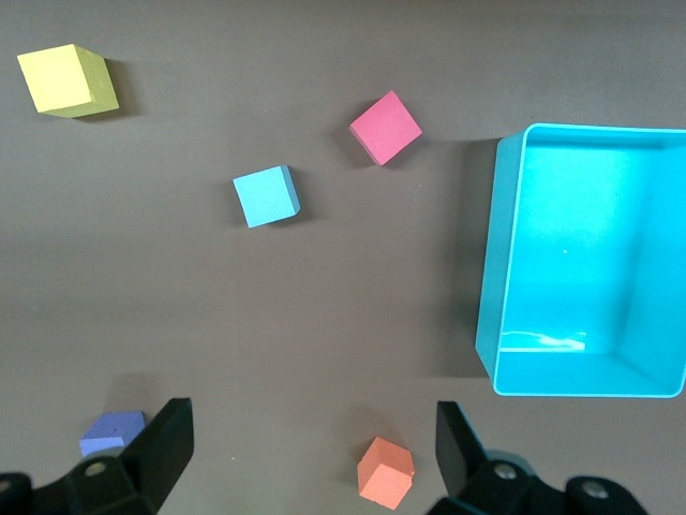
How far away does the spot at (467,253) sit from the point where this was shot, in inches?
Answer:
22.5
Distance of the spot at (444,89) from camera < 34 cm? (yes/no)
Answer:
No
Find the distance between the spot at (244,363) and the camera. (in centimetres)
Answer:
60.3
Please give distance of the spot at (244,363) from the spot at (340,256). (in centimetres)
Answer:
21.1
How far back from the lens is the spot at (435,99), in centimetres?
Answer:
52.4
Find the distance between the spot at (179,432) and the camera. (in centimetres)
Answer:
13.8
